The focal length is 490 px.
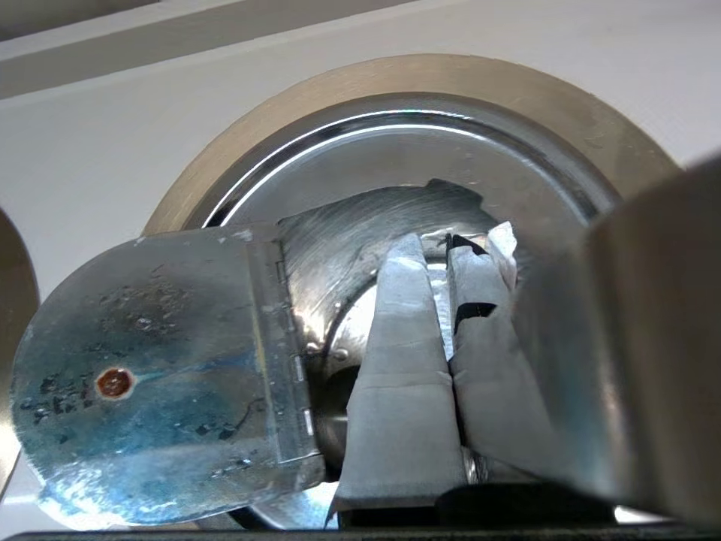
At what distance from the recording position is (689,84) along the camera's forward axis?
8.66 inches

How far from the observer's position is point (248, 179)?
0.874ft

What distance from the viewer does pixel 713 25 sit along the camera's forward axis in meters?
0.226

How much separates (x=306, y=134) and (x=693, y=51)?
20.1 centimetres

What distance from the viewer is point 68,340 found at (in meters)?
0.182

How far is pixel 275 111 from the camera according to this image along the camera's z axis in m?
0.278

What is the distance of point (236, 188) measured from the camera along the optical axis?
26.8cm

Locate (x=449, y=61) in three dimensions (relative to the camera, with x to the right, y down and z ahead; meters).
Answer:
(0.049, -0.113, 0.260)

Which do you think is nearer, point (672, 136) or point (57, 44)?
point (672, 136)

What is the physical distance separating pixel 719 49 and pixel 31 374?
0.330 m

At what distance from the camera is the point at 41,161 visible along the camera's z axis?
12.49 inches

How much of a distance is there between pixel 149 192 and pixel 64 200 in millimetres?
58

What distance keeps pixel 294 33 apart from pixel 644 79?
0.195 metres

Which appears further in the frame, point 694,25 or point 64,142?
point 64,142

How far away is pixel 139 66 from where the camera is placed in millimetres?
313

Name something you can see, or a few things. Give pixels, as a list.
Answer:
- slanting ladle handle (706, 337)

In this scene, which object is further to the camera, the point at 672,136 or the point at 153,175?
the point at 153,175

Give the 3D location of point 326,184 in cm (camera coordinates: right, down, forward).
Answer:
(-1.7, -4.5, 25.3)
